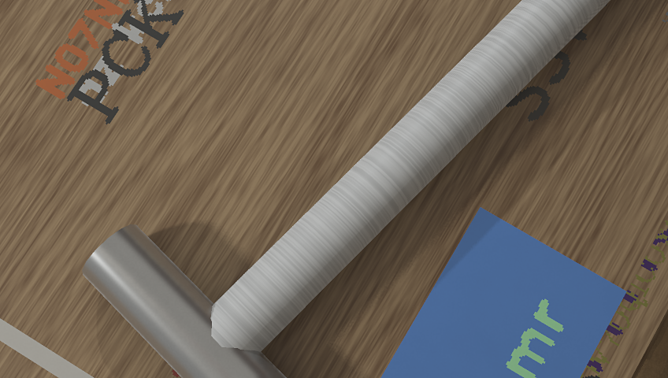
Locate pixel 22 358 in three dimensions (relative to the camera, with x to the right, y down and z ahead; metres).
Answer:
(-0.119, 0.065, 0.385)

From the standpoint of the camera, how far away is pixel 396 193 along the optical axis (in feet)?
1.226

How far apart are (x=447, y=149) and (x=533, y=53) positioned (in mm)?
50

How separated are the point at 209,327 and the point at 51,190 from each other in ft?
0.296

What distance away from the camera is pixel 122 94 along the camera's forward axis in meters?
0.407

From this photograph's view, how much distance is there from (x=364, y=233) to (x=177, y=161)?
0.272 ft

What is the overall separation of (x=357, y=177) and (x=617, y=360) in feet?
0.396

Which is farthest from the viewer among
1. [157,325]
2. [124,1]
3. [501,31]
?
[124,1]

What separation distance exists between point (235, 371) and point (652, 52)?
209 mm

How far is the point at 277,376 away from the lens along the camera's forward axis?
36.3 centimetres

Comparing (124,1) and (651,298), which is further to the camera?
(124,1)

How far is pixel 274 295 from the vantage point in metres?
0.364

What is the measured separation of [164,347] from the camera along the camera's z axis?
0.363 meters

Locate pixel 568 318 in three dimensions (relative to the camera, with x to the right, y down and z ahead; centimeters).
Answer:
(9.0, 5.0, 38.6)

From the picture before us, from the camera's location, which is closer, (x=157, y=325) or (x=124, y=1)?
(x=157, y=325)

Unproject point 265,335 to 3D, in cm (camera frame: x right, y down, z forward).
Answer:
(-2.5, 5.3, 36.6)

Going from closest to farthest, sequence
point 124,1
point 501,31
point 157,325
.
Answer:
point 157,325 < point 501,31 < point 124,1

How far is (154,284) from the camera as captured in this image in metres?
0.364

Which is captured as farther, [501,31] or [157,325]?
[501,31]

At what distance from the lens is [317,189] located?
0.398 meters

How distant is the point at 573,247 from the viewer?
392mm

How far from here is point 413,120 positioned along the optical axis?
379mm
